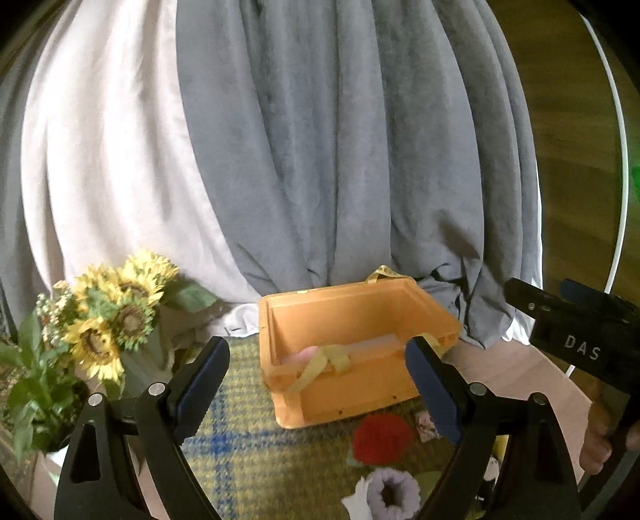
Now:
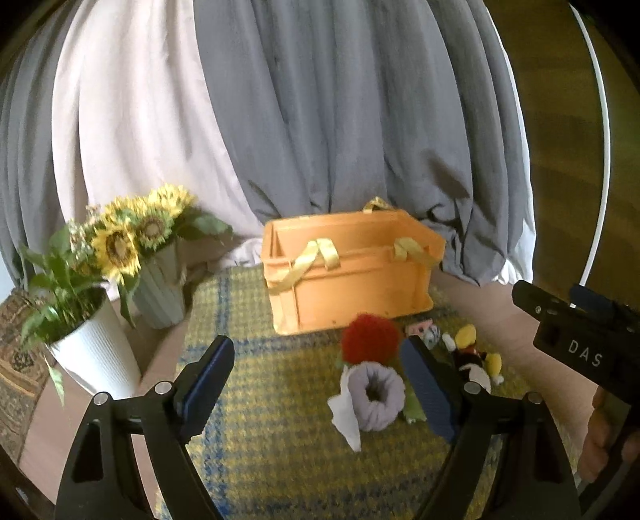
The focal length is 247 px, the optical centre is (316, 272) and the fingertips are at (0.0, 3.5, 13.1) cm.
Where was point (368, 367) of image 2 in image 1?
[383, 473]
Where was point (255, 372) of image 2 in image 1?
[263, 470]
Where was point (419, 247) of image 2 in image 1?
[434, 340]
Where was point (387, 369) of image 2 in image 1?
[403, 474]
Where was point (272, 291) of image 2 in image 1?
[275, 392]
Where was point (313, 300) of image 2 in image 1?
[318, 396]
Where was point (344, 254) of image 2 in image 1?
[355, 359]
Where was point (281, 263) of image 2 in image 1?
[286, 374]
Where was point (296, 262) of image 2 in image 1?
[303, 372]
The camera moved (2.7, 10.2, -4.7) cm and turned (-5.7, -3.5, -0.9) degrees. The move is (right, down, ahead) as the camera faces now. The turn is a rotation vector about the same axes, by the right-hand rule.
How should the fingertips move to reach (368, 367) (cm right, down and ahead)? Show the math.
In image 1: (383, 473)
Lens distortion: too large to triangulate
Depth by eye ≈ 27.1 cm
Right of the camera ≈ 6.1 cm
Down from the camera ≈ 11.1 cm
From the fingertips = (right, down, depth) - fingertips = (6.1, 11.1, 27.1) - (0.0, 3.5, 13.1) = (6.1, 7.6, 14.0) cm
Would closing now pinch that exact spot? no
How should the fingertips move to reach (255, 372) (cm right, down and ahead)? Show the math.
In image 1: (263, 470)
Lens distortion: too large to triangulate
Depth by eye ≈ 33.2 cm
Right of the camera ≈ -8.9 cm
Down from the camera ≈ 14.6 cm
From the fingertips = (right, down, depth) - fingertips = (-8.9, 14.6, 33.2) - (0.0, 3.5, 13.1) = (-8.9, 11.1, 20.1) cm
Would closing now pinch that exact spot? no
